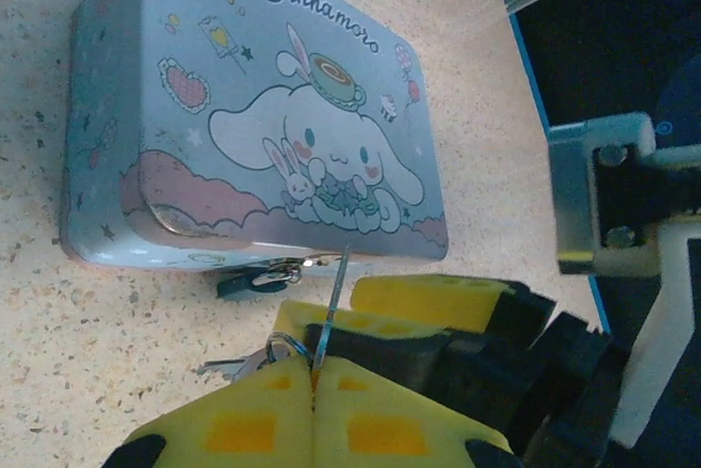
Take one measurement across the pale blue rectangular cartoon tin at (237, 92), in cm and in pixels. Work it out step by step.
True size ≈ 17.9 cm
Edge pixels: (71, 92), (423, 92)
Size in the image = 423 − 71 = 352 px
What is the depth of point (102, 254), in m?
0.176
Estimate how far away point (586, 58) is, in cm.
70.5
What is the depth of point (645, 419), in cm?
11.7
